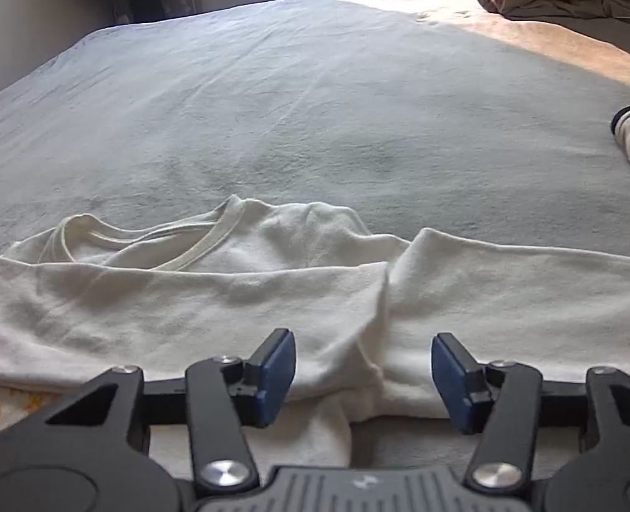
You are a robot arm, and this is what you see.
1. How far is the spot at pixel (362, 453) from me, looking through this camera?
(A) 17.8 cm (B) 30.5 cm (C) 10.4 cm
(A) 17.8 cm
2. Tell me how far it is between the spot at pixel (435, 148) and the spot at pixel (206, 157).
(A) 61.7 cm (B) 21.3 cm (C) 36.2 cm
(B) 21.3 cm
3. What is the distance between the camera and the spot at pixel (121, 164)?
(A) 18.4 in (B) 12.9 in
(A) 18.4 in
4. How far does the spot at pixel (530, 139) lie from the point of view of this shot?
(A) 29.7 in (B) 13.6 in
(B) 13.6 in
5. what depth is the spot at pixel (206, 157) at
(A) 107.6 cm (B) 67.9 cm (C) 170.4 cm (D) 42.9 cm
(D) 42.9 cm
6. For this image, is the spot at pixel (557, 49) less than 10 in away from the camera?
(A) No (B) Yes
(A) No
